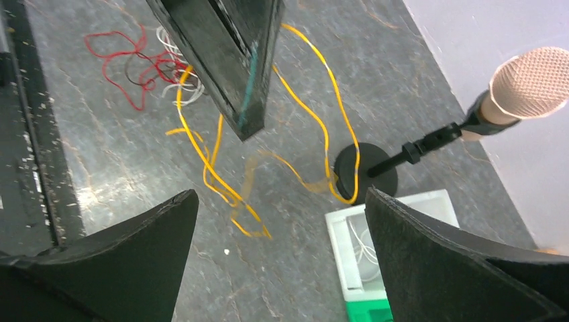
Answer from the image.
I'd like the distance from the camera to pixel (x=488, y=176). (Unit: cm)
~57.5 centimeters
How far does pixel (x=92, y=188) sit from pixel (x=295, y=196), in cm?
~27.3 centimeters
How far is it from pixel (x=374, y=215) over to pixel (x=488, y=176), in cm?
~57.3 centimeters
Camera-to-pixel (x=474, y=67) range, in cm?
~57.3 centimeters
